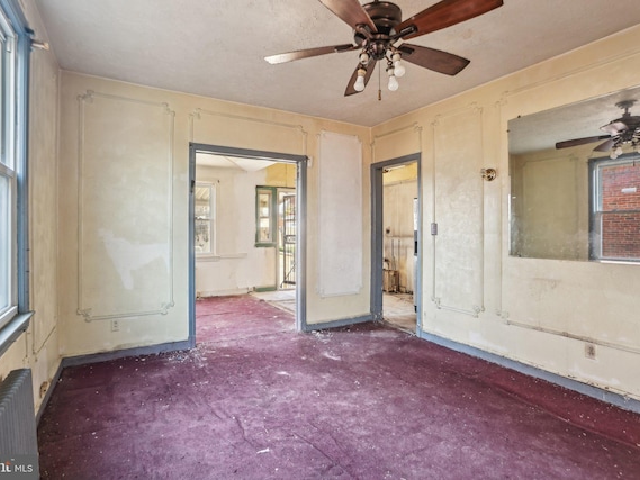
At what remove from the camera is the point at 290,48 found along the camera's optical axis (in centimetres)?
281

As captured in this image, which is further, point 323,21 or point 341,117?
point 341,117

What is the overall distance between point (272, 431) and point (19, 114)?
233 cm

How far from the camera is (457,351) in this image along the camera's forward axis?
3.71m

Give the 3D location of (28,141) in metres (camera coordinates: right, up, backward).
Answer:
(-1.71, 0.58, -2.11)

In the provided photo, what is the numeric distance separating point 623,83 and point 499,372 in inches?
94.6

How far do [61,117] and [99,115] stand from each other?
0.30m

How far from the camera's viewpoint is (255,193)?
7.16m

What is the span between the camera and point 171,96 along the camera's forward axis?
362 cm

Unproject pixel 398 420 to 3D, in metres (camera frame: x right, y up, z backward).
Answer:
(0.51, -1.17, -2.33)

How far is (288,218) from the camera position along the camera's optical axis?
750cm

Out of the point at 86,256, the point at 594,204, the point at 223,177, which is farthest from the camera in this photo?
the point at 223,177

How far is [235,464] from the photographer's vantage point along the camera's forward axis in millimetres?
1883

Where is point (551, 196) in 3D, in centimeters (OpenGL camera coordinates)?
(193, 37, -302)

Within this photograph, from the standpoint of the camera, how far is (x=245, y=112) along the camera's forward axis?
13.2 ft

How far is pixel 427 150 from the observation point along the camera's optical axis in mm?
4065

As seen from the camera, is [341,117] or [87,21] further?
[341,117]

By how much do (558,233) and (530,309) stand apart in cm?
69

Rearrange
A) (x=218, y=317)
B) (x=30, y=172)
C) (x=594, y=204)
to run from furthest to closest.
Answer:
(x=218, y=317), (x=594, y=204), (x=30, y=172)

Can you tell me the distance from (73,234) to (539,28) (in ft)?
13.3

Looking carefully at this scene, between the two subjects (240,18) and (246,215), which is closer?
(240,18)

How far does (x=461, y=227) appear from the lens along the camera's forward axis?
3696 mm

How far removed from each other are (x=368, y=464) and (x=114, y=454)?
4.50 feet
